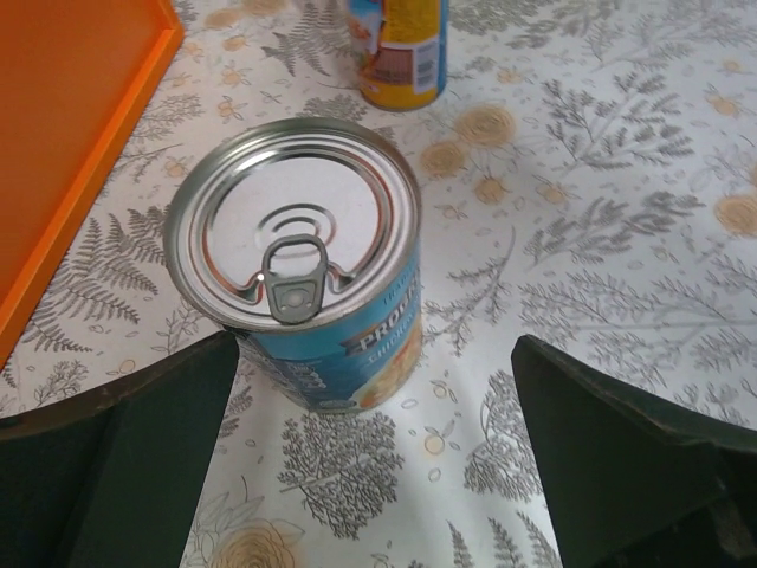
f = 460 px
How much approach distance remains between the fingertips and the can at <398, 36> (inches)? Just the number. 8.2
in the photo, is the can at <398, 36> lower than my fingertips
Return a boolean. False
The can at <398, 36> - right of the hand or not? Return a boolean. True
